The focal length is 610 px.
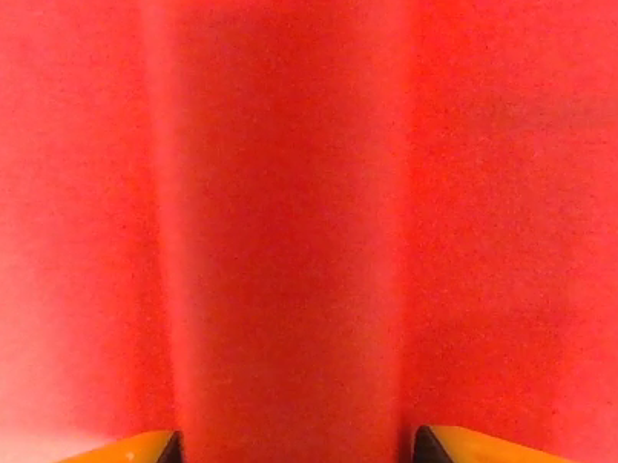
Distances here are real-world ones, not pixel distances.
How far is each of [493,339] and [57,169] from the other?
0.070m

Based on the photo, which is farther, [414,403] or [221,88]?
[414,403]

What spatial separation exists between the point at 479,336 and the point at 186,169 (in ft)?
0.167

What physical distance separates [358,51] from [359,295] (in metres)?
0.030

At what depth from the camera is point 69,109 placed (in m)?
0.087

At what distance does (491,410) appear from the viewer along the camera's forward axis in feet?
0.313

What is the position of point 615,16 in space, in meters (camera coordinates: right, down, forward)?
(0.041, -0.029, 0.083)

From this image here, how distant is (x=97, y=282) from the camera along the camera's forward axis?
0.303 ft

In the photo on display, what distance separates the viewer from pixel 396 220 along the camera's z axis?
81mm

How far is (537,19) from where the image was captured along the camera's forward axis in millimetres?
83

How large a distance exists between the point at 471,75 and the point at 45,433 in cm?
8.7

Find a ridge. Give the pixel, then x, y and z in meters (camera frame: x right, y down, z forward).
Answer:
(289,246), at (-0.002, 0.002, 0.074)

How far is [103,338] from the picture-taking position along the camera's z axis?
0.094m

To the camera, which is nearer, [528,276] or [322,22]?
[322,22]

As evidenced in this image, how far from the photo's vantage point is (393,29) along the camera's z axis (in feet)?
0.241

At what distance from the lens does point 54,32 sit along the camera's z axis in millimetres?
85

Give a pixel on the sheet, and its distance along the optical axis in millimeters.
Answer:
(565, 169), 88 millimeters

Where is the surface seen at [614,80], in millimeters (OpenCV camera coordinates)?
(42, -21, 85)
